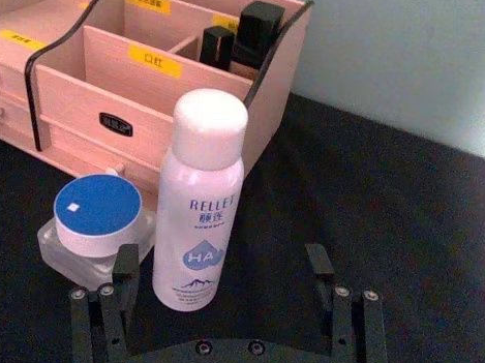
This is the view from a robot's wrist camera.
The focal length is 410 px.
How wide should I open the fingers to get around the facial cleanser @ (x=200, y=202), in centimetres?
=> About 4.1 centimetres
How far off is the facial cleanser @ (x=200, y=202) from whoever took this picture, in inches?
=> About 7.9 inches
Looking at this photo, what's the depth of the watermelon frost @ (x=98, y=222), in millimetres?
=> About 242 millimetres
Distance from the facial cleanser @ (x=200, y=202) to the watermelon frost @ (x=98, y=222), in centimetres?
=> About 7.7 centimetres
